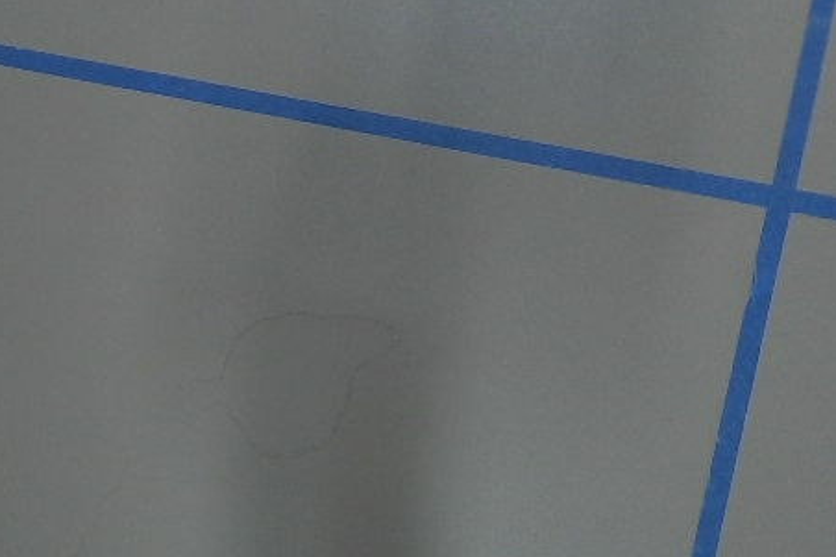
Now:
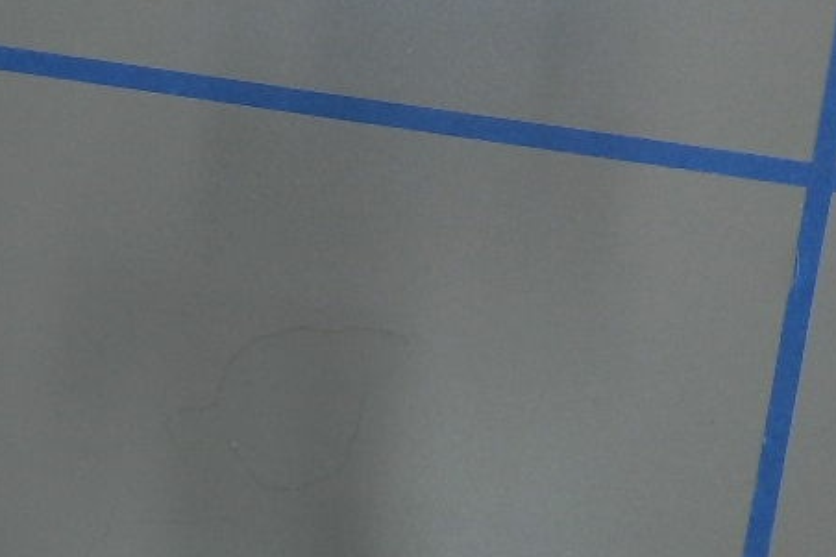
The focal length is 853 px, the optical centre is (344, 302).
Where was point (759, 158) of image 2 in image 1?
[723, 179]
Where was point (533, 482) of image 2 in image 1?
[501, 465]
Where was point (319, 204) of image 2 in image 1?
[321, 203]
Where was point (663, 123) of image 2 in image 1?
[635, 143]
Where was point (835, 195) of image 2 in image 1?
[792, 216]
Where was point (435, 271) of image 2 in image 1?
[421, 268]
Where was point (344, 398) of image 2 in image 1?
[334, 378]
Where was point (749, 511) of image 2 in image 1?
[701, 505]
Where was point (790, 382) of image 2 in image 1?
[744, 386]
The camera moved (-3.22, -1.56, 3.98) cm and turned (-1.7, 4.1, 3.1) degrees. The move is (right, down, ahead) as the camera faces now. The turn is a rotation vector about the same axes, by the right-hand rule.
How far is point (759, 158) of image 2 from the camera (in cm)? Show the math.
Same point in image 1: (723, 179)
Lens distortion: small
Corrected for the turn = (723, 179) rotated by (1.7, -4.1, -3.1) degrees = (646, 139)
Disparity in x = 646 − 759 = -113 px
Pixels from centre = 646 − 344 = 302 px
Depth = (focal length × move right − pixels from centre × move ahead) / disparity = (853 × (-3.22) − 302 × 3.98) / (-113) = (-2746.66 − 1201.96) / (-113) = -3948.62 / (-113) = 34.9 cm
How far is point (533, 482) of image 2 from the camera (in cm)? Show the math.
Same point in image 1: (501, 465)
Lens distortion: small
Corrected for the turn = (501, 465) rotated by (1.7, -4.1, -3.1) degrees = (446, 430)
Disparity in x = 446 − 533 = -87 px
Pixels from centre = 446 − 344 = 102 px
Depth = (focal length × move right − pixels from centre × move ahead) / disparity = (853 × (-3.22) − 102 × 3.98) / (-87) = (-2746.66 − 405.96) / (-87) = -3152.62 / (-87) = 36.2 cm
